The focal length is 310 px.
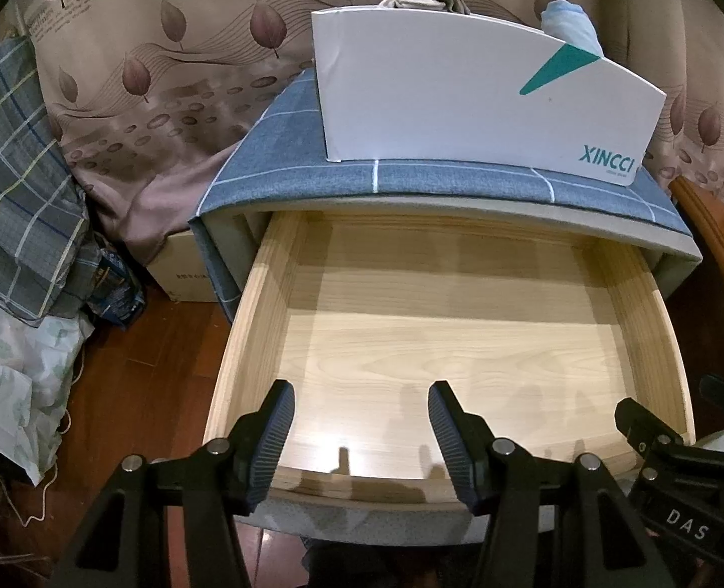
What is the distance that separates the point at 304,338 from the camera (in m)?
0.28

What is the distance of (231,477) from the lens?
0.204ft

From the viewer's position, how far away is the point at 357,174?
18.7 cm

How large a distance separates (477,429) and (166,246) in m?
0.63

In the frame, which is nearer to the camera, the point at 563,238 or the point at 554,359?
the point at 554,359

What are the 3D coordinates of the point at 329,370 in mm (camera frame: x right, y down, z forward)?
(-29, 67, 266)

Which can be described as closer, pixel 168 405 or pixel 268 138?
pixel 268 138

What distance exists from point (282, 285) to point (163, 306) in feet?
2.00

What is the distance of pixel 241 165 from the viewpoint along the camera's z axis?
0.722ft

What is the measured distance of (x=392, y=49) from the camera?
0.14 meters

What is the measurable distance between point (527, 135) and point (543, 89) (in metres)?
0.04

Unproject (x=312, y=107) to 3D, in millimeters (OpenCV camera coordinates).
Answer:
(-52, -197, 280)

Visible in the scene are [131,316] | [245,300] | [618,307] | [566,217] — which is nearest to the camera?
[566,217]

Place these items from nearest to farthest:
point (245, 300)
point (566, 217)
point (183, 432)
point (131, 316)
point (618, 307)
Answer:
1. point (566, 217)
2. point (245, 300)
3. point (618, 307)
4. point (183, 432)
5. point (131, 316)

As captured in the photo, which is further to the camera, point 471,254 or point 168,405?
point 168,405

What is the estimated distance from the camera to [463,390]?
25.1cm

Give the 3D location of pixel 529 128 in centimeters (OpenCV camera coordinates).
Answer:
(12.3, -12.3, 17.9)

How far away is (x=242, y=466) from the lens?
64 mm

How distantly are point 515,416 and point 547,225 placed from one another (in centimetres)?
16.3

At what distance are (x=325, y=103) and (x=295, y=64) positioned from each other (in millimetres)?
368

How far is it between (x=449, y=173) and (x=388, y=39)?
0.10m

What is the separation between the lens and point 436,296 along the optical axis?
0.31m

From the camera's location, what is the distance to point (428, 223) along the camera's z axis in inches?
14.01
